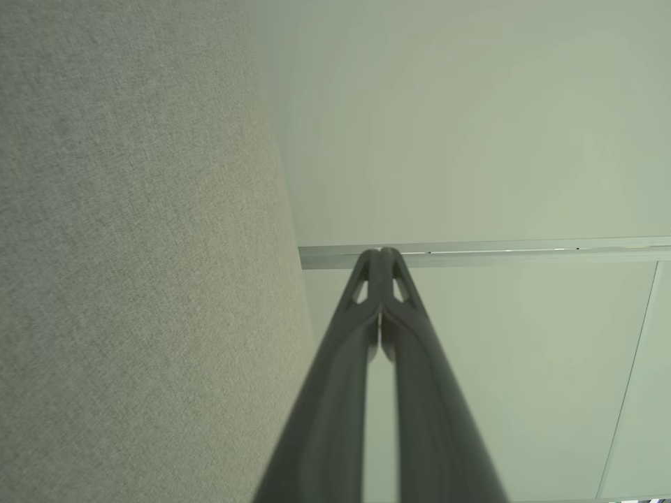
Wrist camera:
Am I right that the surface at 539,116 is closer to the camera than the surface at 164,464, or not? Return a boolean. false
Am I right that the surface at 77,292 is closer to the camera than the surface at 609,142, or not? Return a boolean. true
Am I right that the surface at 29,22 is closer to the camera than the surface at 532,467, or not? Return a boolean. true
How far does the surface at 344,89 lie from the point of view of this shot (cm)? The surface at 344,89 appears at a camera distance of 72.0 cm.
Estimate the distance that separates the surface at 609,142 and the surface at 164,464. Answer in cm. The vector from the surface at 609,142 to the surface at 164,464 has a length of 92.7 cm.
